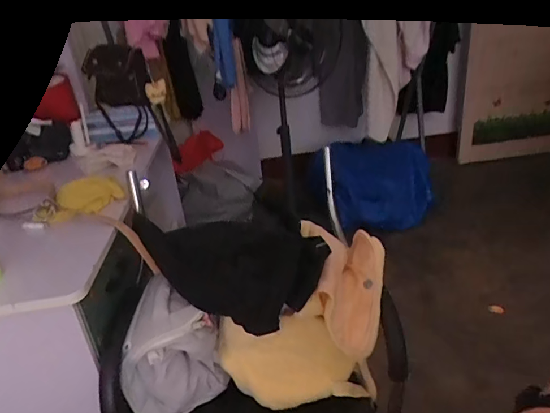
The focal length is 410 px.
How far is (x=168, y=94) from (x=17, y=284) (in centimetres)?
153.7

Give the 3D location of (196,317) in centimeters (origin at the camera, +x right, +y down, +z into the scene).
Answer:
(-13.9, 19.7, 73.5)

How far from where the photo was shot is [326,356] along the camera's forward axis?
73.1 cm

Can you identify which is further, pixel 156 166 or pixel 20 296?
pixel 156 166

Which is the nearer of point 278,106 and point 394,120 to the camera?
point 278,106

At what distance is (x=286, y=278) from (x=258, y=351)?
152 mm

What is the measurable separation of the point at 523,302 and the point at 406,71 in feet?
3.51

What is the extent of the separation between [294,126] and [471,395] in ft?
4.69

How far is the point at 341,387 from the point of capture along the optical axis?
747mm

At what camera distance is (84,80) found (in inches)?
56.35

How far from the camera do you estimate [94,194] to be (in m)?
0.94

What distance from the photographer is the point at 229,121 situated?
216.9 cm

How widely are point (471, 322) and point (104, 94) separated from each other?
1.51 meters

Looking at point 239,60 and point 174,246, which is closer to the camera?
point 174,246

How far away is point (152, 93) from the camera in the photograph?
1465 mm

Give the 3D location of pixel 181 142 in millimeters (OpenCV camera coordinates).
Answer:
(-551, -376, 2441)

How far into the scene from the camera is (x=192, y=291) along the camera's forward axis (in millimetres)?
755

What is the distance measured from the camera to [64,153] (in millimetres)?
1282

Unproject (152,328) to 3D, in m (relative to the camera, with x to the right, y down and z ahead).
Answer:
(-0.214, 0.214, 0.722)

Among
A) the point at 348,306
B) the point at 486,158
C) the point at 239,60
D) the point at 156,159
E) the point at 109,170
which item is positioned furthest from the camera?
the point at 486,158

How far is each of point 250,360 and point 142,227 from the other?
348 millimetres

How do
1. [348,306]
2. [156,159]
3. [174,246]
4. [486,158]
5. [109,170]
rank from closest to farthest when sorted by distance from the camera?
[348,306]
[174,246]
[109,170]
[156,159]
[486,158]

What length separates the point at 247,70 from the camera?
180.6 centimetres
